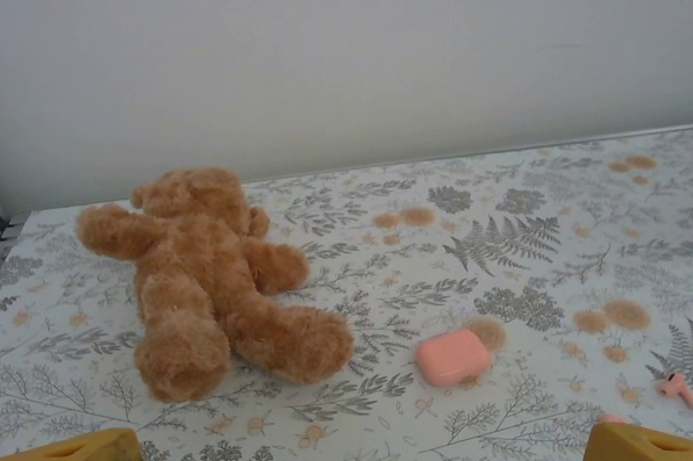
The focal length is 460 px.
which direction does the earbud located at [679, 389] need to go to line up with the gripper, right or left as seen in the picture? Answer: left
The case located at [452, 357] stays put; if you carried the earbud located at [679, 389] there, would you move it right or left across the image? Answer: left
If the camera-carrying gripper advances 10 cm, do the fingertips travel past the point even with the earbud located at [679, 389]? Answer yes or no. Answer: no
